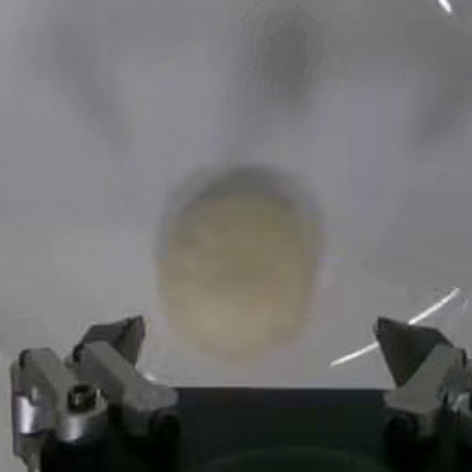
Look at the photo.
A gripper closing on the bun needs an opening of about eighty-two millimetres.
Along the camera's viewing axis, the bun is three hundred twenty-five millimetres out.
